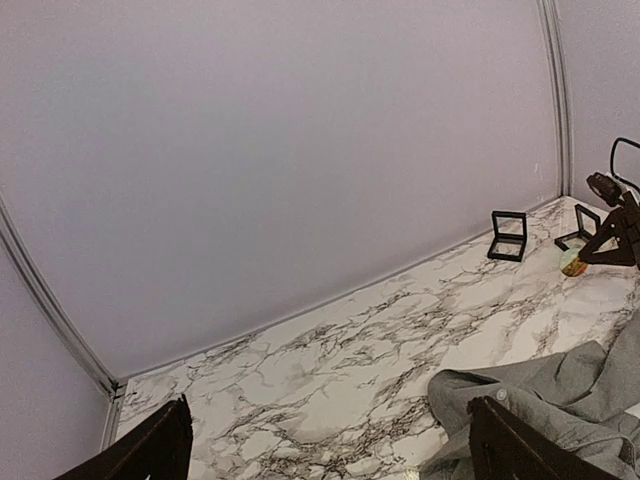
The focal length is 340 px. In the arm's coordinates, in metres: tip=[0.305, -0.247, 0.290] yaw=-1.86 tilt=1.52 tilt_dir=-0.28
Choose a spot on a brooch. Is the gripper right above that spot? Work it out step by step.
Brooch: pixel (572, 262)
Spot straight below the gripper: below the picture
Gap right in the picture ≈ 0.300 m
Gap up in the picture ≈ 0.271 m
Picture right, in the arm's axes = (cos(yaw), sin(yaw)) = (cos(-1.86), sin(-1.86)) = (-0.285, -0.958)
Picture up, in the arm's axes = (-sin(yaw), cos(yaw)) = (0.958, -0.285)
Move = gap right × picture right + gap up × picture up = 0.300 × (-0.285, -0.958) + 0.271 × (0.958, -0.285) = (0.174, -0.365) m
Target = tip + move = (0.305, -0.247) + (0.174, -0.365) = (0.479, -0.612) m
Length of the move = √(0.174² + (-0.365)²) = 0.404 m
Lined up (within 0.02 m)? 0.404 ≥ 0.02, so no
